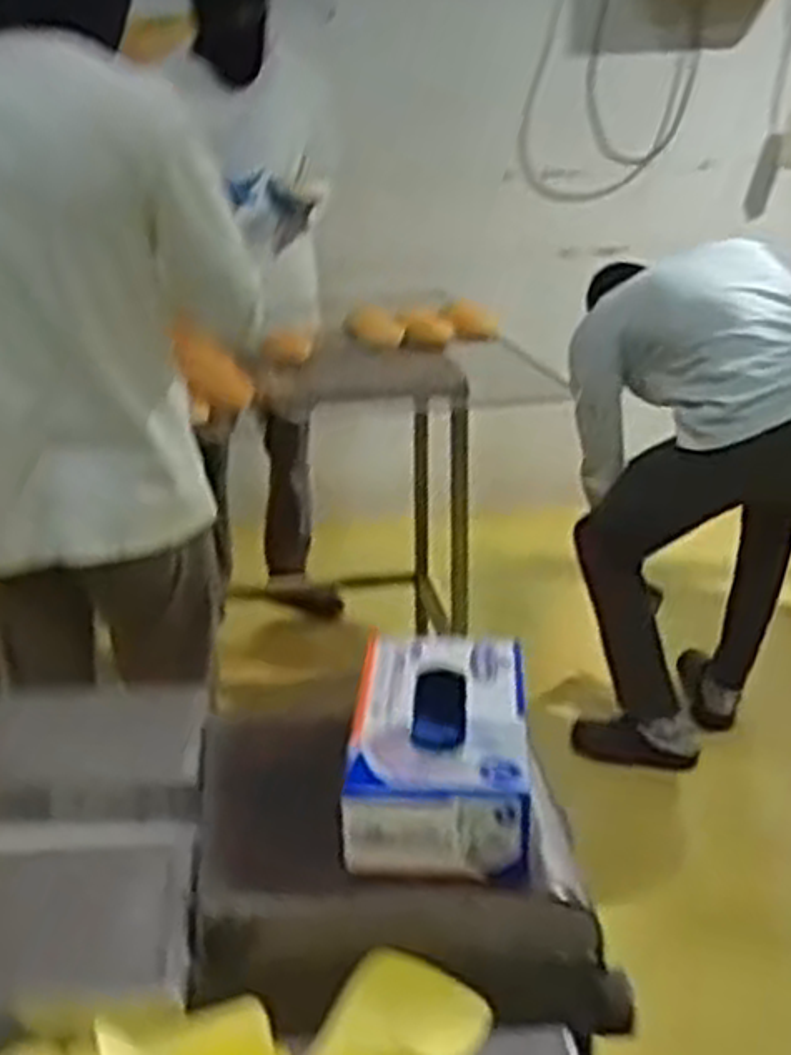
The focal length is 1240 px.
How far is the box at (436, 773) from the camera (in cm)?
93.9
